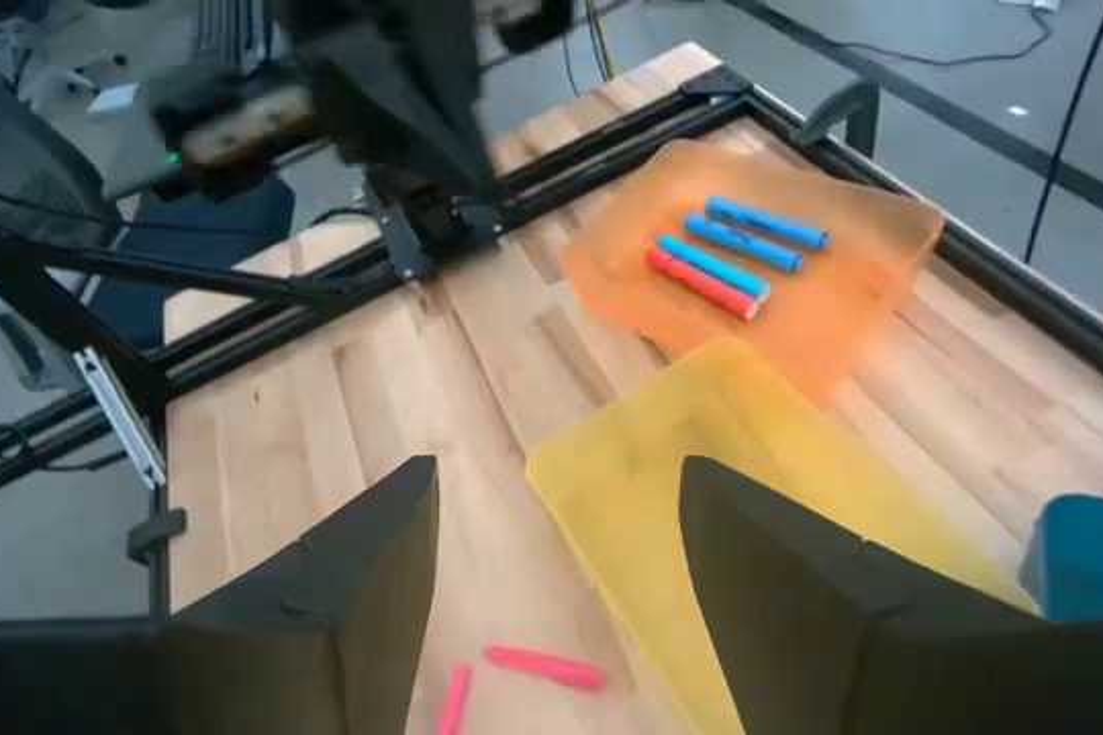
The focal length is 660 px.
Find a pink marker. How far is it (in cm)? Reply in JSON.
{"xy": [579, 674], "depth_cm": 43.7}
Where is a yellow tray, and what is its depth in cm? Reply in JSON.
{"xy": [720, 409], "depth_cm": 53.0}
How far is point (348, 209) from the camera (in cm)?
84.7
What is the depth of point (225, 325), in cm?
75.5
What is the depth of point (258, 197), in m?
1.563
